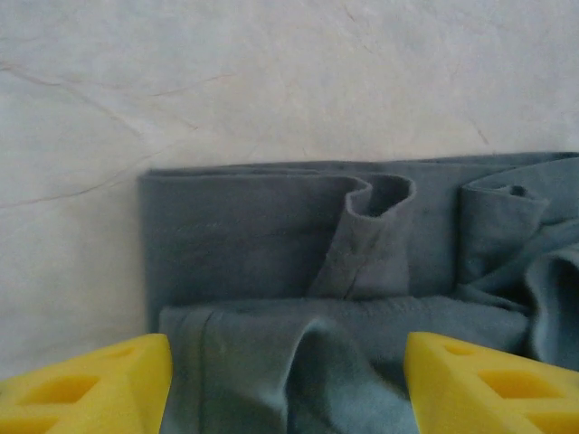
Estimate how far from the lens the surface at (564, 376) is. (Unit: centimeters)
6.6 centimeters.
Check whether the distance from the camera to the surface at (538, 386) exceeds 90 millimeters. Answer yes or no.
No.
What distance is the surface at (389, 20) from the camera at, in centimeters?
15.2 centimeters.
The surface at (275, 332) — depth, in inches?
3.4 inches.
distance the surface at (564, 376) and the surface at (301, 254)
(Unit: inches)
3.2 inches.
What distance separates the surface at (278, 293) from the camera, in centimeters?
12.8 centimeters.
